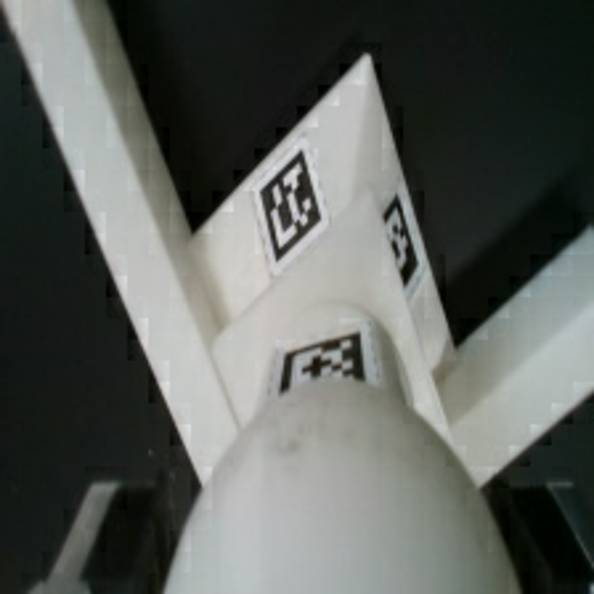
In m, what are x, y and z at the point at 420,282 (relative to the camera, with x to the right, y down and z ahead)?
(0.049, -0.002, 0.174)

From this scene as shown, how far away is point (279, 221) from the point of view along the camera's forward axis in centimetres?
16.4

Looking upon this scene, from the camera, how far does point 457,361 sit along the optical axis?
0.610ft

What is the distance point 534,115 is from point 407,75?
0.054 m

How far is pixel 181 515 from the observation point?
8.21 inches

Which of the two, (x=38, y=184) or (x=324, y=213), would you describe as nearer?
(x=324, y=213)

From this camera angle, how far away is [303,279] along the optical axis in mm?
123

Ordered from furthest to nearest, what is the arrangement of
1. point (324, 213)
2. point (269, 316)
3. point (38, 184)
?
point (38, 184), point (324, 213), point (269, 316)

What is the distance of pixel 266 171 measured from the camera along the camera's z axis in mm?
168

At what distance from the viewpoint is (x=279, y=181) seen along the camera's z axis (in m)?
0.166

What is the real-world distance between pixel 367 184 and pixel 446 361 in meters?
0.059

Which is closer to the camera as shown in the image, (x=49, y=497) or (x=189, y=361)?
(x=189, y=361)

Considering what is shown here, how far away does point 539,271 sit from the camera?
0.612 feet

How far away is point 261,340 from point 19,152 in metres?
0.126

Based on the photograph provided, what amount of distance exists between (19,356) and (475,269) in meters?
0.208

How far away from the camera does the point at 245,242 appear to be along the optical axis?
0.556 feet

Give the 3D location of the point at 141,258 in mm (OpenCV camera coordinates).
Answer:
(-58, -7, 153)

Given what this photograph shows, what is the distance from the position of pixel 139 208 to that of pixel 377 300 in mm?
87

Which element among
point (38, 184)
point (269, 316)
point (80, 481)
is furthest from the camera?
point (80, 481)

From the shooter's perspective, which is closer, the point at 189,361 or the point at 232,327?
the point at 232,327

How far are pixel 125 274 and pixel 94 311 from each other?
48mm

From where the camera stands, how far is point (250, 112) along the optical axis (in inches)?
6.88

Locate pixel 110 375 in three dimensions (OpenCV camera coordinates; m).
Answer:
(-0.089, 0.022, 0.195)
